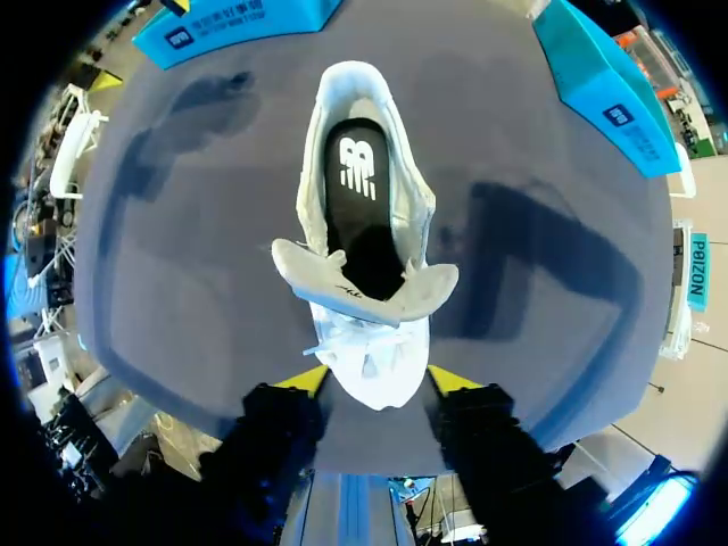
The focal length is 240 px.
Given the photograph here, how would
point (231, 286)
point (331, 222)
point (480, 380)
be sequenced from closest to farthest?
point (331, 222)
point (231, 286)
point (480, 380)

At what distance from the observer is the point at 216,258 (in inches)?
8.92

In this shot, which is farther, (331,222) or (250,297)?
(250,297)

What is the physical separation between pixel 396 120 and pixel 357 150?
5.7 centimetres

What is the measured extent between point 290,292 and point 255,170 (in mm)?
144

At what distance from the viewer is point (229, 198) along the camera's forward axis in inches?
8.72

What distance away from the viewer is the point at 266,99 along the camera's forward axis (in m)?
0.211

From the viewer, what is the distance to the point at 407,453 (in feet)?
0.865

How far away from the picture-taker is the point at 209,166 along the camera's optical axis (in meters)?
0.215

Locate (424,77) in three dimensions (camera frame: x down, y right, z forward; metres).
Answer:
(-0.258, 0.057, 0.222)

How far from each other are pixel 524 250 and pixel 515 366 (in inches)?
5.90

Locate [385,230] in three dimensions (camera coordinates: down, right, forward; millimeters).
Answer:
(-44, 4, 210)

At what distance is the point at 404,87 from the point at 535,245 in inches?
9.99

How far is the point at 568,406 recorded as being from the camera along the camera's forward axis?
28.4 cm

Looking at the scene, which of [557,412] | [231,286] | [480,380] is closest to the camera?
[231,286]

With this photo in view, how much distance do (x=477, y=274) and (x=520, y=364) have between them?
14.3cm

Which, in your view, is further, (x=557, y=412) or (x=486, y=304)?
(x=557, y=412)

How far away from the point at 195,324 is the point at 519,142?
1.563ft

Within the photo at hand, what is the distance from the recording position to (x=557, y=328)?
0.264m

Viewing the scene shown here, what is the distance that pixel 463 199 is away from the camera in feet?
0.786

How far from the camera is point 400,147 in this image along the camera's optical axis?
0.478 ft

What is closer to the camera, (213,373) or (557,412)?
(213,373)

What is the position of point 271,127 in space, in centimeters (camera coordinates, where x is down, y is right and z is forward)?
(-17.6, -12.6, 21.7)
